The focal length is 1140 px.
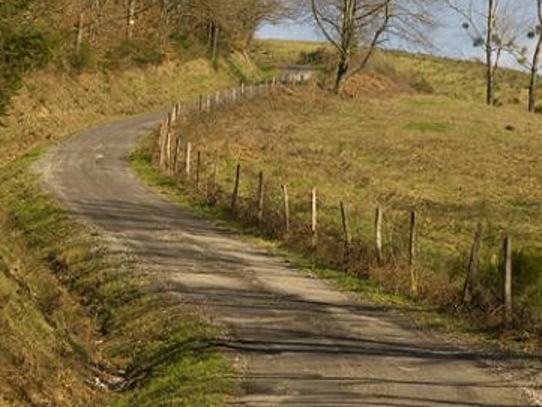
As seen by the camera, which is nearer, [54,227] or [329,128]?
[54,227]

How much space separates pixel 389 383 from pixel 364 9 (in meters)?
59.0

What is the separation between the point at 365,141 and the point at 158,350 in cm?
3614

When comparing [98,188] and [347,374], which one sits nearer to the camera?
[347,374]

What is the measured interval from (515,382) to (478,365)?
135 cm

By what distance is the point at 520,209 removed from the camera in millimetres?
39392

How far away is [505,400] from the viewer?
15.8 meters

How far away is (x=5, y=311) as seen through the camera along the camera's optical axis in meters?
18.2

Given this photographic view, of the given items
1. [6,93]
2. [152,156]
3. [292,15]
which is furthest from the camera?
[292,15]

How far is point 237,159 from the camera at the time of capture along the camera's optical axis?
45.7m

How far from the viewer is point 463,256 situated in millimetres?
28492

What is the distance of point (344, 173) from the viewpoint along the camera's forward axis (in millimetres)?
44667

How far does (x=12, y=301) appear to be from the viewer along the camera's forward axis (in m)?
19.2

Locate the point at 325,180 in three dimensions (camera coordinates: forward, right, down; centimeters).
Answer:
(4230, 201, -83)

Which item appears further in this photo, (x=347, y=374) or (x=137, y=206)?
(x=137, y=206)

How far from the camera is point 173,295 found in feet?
78.3

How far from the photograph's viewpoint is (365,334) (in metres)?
20.9

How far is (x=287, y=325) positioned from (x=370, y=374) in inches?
169

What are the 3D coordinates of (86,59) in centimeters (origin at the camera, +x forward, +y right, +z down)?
(6456, -1012, -794)

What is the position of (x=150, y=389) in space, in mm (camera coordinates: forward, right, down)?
(17692, -1830, 2858)

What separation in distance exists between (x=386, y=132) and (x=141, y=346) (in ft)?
131

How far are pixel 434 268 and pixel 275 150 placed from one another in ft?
71.9

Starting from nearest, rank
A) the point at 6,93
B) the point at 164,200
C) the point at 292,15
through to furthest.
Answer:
the point at 6,93
the point at 164,200
the point at 292,15
